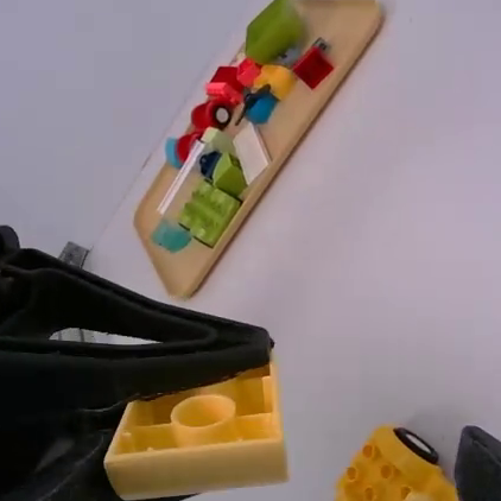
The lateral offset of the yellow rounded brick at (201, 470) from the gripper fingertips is 16 mm to the left.
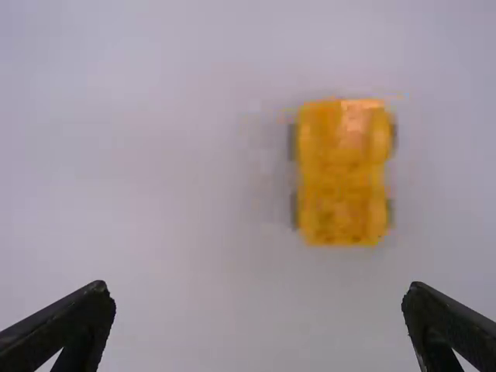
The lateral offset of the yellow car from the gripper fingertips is 52 mm to the right.
